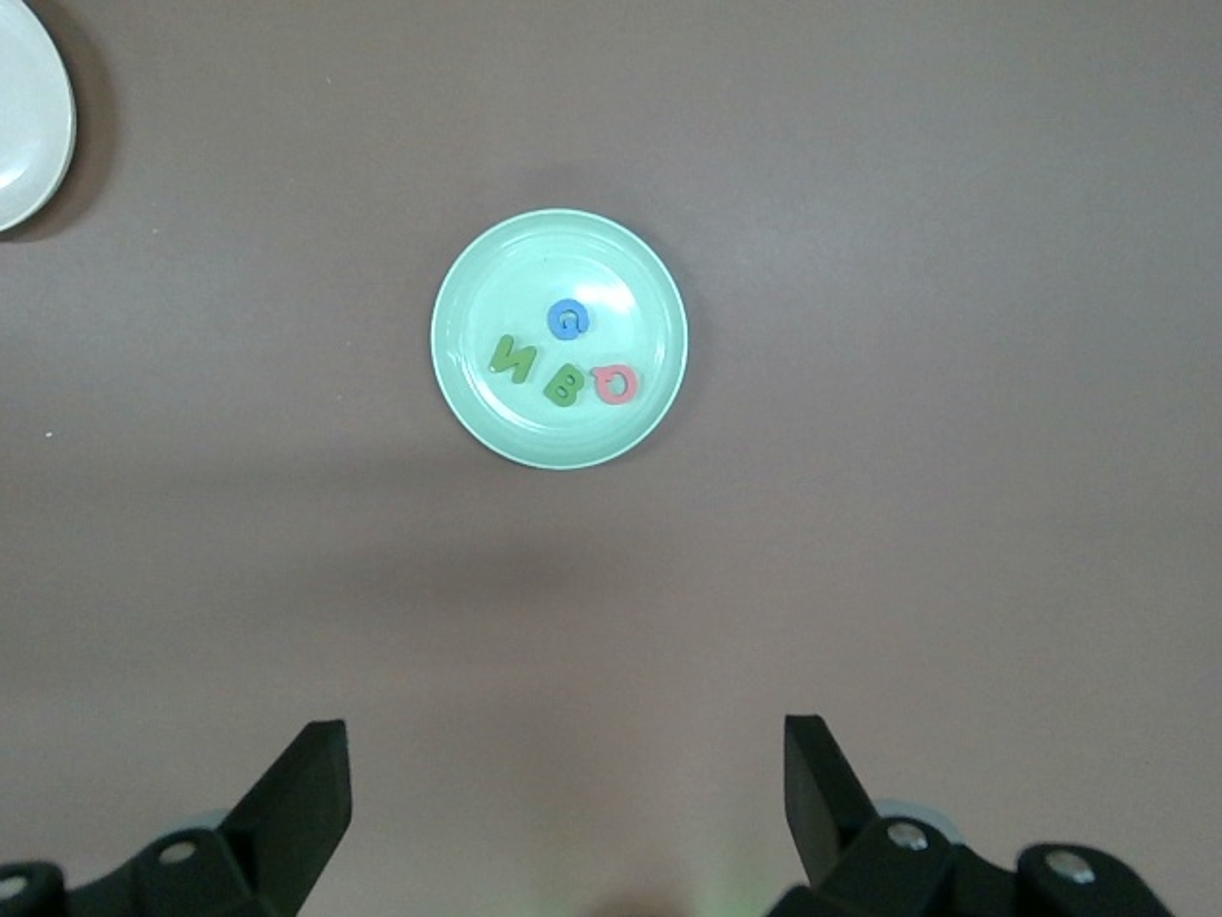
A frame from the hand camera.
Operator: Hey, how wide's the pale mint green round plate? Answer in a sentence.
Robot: The width of the pale mint green round plate is 19.7 centimetres.
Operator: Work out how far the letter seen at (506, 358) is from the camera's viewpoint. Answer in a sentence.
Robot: In camera coordinates, the letter seen at (506, 358) has a depth of 59.1 centimetres.
